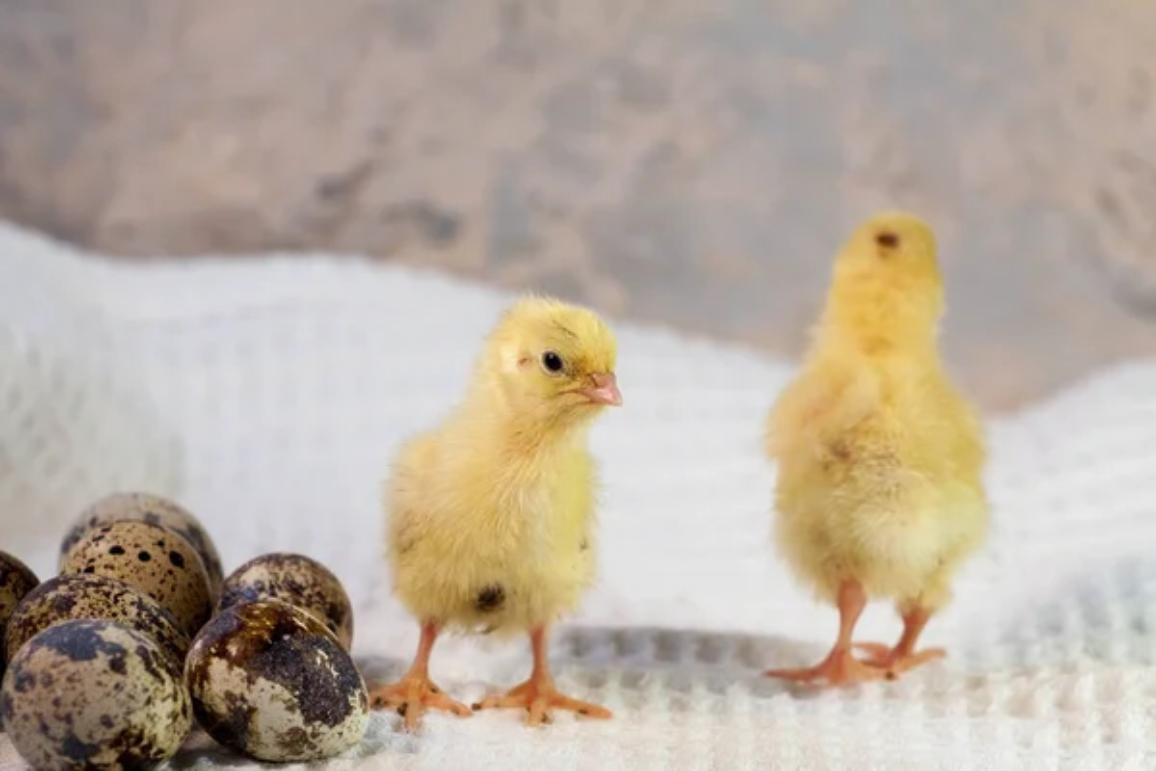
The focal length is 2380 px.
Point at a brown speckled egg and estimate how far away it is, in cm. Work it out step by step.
Position in the image: (276, 685)
Edges: (193, 640), (365, 731)
Size in pixels = sqrt((365 - 193)**2 + (731 - 640)**2) = 195 px
Physical size ~ 2.9 cm
Depth = focal length * physical size / size in pixels = 2380 * 2.9 / 195 = 35.4 cm
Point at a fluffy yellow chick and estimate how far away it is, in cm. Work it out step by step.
Position in the image: (879, 451)
Edges: (871, 679), (887, 212)
Size in pixels = sqrt((887 - 871)**2 + (679 - 212)**2) = 467 px
Physical size ~ 8.1 cm
Depth = focal length * physical size / size in pixels = 2380 * 8.1 / 467 = 41.3 cm
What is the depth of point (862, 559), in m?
0.410
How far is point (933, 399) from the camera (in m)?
0.415
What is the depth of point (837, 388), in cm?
41.3
